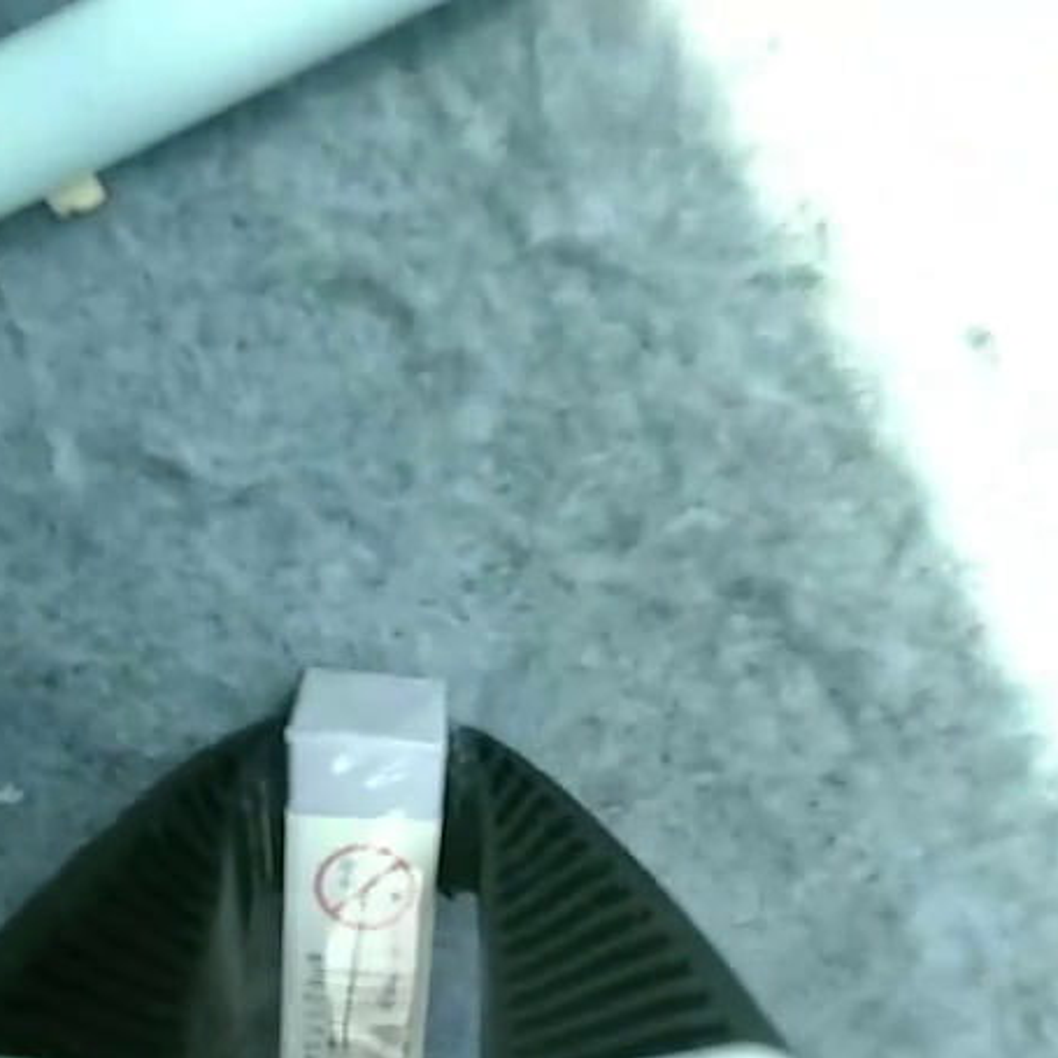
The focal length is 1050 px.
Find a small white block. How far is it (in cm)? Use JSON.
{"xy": [361, 928], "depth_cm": 10.9}
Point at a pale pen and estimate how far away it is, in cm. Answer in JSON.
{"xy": [119, 70], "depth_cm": 9.0}
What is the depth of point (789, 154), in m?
0.101
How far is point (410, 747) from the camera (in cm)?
10.3
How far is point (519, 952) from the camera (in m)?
0.091
